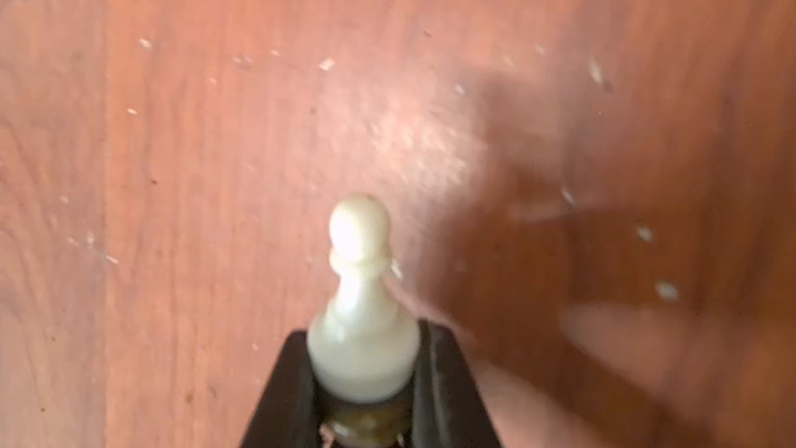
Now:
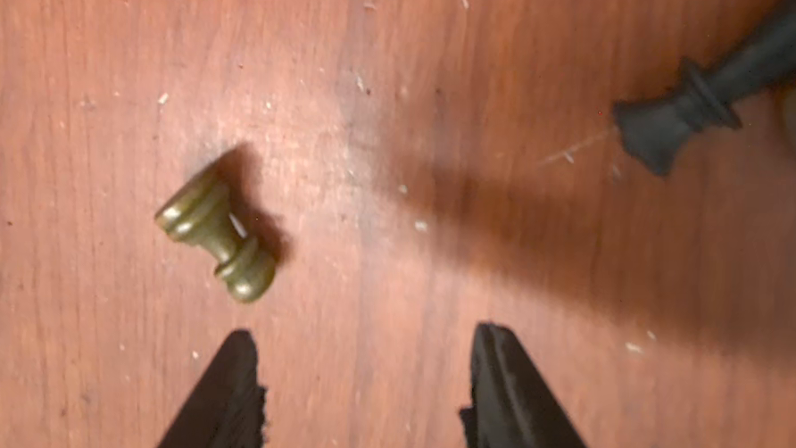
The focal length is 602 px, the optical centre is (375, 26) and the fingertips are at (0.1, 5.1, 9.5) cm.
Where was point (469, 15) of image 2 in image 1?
out of view
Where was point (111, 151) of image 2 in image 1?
[263, 120]
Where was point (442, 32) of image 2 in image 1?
[744, 10]
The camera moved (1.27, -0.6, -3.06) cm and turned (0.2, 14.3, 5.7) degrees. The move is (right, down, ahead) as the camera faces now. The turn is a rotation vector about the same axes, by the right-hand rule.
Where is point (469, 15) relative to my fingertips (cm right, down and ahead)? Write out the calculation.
Same point in image 1: out of view, so can't triangulate
Depth ~ 11.1 cm
Right of the camera = (x - centre x) * depth / focal length = (469 - 375) * 11.1 / 602 = 1.7 cm
Down from the camera = (y - centre y) * depth / focal length = (15 - 26) * 11.1 / 602 = -0.2 cm
Offset = (right, down, depth) - fingertips = (1.7, -0.2, 11.1) - (0.1, 5.1, 9.5) = (1.6, -5.3, 1.6) cm
Would the fingertips close on that exact spot? no
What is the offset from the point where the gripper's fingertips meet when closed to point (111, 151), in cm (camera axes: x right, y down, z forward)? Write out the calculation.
Same point in image 1: (263, 120)
Lens distortion: small
With the camera's turn undone = (263, 120) rotated by (-0.2, -14.3, -5.7) degrees = (108, 149)
Disparity in x = 108 - 111 = -3 px, too small to triangulate
Depth ~ 14.4 cm
Right of the camera ~ -6.3 cm
Down from the camera ~ 2.8 cm
Offset = (right, down, depth) - fingertips = (-6.3, 2.8, 14.4) - (0.1, 5.1, 9.5) = (-6.4, -2.3, 4.9) cm
Would the fingertips close on that exact spot? no
